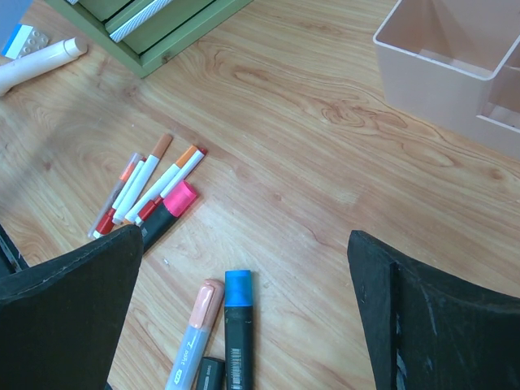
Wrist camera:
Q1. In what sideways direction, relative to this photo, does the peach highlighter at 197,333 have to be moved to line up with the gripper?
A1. right

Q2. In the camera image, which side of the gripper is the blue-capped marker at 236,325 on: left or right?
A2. left

